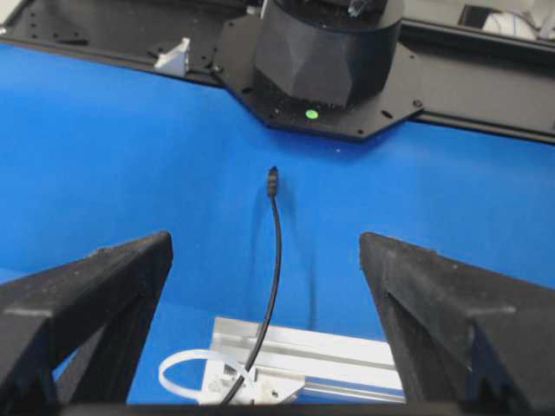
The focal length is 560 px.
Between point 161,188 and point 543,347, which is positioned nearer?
point 543,347

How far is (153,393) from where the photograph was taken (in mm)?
335

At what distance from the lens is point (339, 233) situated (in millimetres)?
436

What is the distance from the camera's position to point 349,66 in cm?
48.6

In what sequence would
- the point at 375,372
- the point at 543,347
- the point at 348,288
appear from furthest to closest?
1. the point at 348,288
2. the point at 375,372
3. the point at 543,347

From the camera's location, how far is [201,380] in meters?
0.344

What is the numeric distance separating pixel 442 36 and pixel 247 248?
36.9cm

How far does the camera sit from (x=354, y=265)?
41.8 cm

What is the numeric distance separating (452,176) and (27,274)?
35.2 centimetres

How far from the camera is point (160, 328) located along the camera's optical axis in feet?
1.190

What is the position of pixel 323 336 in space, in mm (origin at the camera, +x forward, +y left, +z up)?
(342, -30, -73)

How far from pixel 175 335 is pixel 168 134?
19.2cm

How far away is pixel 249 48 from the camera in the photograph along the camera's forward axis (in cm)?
55.2

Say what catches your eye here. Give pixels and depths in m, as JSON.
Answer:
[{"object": "black base plate", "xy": [381, 106], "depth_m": 0.522}]

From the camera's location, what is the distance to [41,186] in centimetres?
42.6

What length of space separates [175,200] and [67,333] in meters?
0.351

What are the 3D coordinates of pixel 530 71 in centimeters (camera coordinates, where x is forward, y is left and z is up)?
(62.5, -28.4, 16.0)

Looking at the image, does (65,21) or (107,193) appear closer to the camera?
(107,193)
